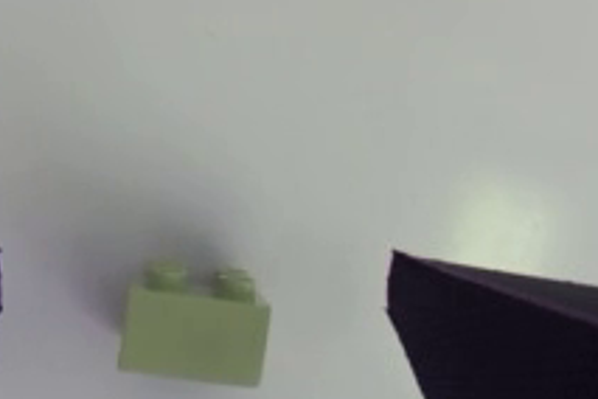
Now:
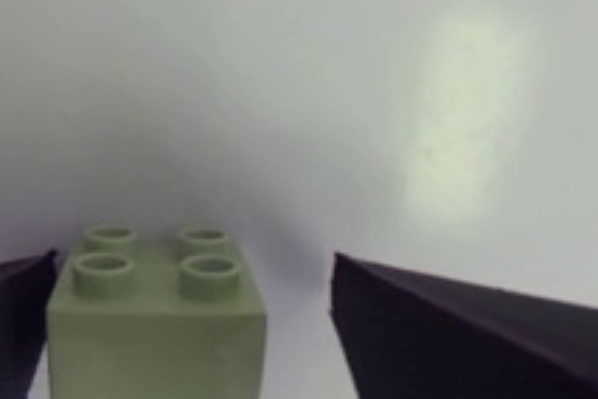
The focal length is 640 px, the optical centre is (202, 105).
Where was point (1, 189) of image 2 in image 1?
[97, 230]
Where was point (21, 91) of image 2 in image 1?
[121, 163]
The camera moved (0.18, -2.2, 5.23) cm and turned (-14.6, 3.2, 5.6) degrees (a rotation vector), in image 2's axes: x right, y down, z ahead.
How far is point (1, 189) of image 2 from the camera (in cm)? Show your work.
Match in image 1: (97, 230)
Lens distortion: too large to triangulate
Depth ≈ 11.4 cm
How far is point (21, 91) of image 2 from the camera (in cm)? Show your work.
Match in image 1: (121, 163)
Lens distortion: small
With the camera's turn undone = (121, 163) rotated by (14.6, -3.2, -5.6) degrees = (82, 8)
Disparity in y = 8 − 91 = -83 px
Pixels from centre = 8 − 105 = -97 px
Depth = (focal length × move down − pixels from centre × move ahead) / disparity = (640 × (-2.2) − (-97) × 5.23) / (-83) = (-1408 − (-507.31)) / (-83) = -900.69 / (-83) = 10.9 cm
